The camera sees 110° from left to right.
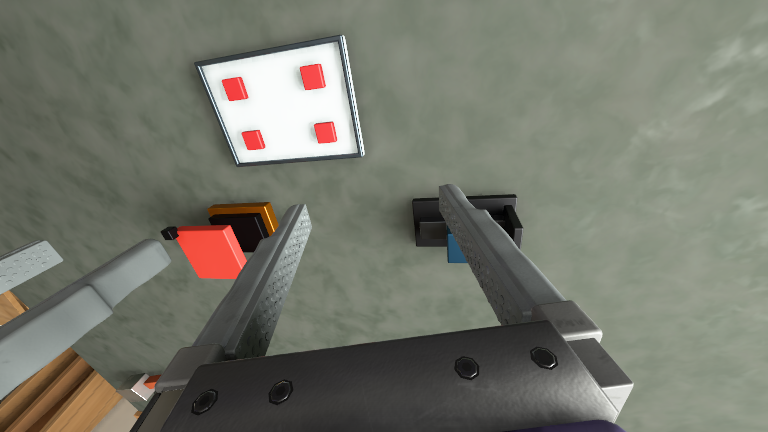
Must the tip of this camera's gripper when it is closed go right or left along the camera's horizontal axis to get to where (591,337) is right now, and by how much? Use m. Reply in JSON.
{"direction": "right", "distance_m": 0.057}

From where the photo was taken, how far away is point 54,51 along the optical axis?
1.257 ft

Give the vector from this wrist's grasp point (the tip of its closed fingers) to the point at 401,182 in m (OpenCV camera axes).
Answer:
(0.031, -0.042, 0.219)

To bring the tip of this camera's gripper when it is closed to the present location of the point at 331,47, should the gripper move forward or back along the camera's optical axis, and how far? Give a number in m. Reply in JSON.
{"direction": "forward", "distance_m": 0.143}

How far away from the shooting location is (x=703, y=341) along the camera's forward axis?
1.408ft

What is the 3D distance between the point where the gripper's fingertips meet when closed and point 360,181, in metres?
0.236

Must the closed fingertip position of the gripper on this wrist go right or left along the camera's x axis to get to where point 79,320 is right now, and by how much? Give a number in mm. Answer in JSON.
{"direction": "left", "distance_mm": 125}

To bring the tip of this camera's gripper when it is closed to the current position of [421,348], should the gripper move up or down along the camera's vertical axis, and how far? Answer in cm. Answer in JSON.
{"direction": "down", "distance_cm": 3.4}

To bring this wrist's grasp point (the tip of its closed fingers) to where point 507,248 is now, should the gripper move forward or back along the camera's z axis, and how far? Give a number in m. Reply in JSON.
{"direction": "back", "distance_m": 0.067}

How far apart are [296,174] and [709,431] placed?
921 millimetres

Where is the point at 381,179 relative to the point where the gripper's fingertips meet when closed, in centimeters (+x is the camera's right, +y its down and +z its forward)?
(0.3, -4.7, 22.2)

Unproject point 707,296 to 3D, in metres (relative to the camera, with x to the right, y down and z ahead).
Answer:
(0.466, 0.116, 0.390)

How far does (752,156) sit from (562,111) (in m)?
0.209

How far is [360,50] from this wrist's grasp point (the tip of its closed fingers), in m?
0.238

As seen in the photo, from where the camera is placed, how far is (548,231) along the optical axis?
15.12 inches

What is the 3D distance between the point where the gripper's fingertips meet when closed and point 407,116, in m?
0.214

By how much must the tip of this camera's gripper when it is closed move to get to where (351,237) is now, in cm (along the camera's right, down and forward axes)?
(-4.8, 4.2, 28.4)

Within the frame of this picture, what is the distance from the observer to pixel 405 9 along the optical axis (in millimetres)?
288

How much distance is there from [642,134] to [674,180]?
0.076m

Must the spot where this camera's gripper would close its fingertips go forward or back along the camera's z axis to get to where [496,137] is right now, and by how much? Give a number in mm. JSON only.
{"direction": "forward", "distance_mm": 167}
